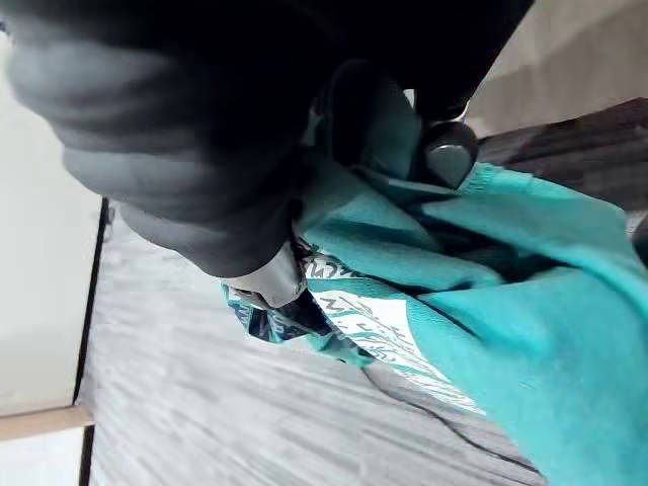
(1) Checking: how far is the spot at <200, 79> from my camera right now?
Solution: 45 millimeters
(2) Let me know the depth of the spot at <318, 169>.
Solution: 79 millimeters
(3) How far is the spot at <530, 320> from me, looking through this camera?
Solution: 69 millimeters
(4) 150 millimeters — is the spot at <339, 165> closer than that to the camera?
Solution: yes
(5) Compute the depth of the spot at <325, 102> in camera coordinates.
Solution: 88 millimeters
(6) How far from the camera would you say the spot at <300, 251> is?
Solution: 94 millimeters
(7) Has the spot at <560, 375> got more than 40 millimeters of space between it and the camera?
Solution: yes
